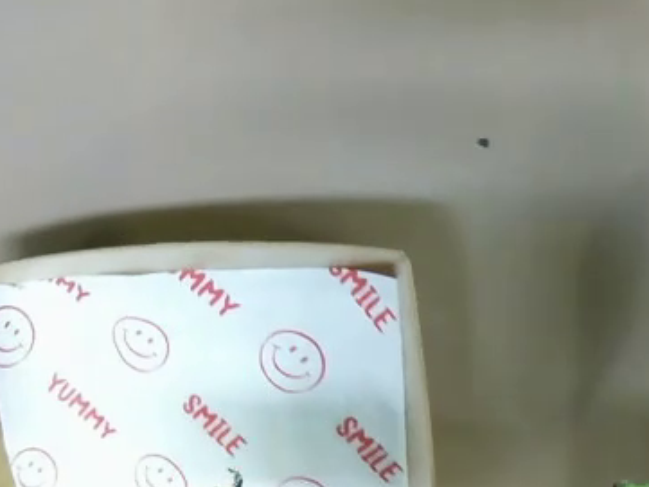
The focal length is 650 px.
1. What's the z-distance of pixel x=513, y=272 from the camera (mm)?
Estimated at 152 millimetres.
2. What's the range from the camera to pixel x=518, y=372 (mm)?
That's 156 millimetres.
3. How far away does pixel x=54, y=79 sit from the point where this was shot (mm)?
It's roughly 174 millimetres from the lens.
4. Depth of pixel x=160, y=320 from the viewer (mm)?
Roughly 173 millimetres from the viewpoint.
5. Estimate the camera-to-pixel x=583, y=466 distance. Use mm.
Somewhere near 156 millimetres.
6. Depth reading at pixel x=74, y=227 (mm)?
The depth is 180 millimetres.
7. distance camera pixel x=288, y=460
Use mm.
I'd estimate 173 millimetres.
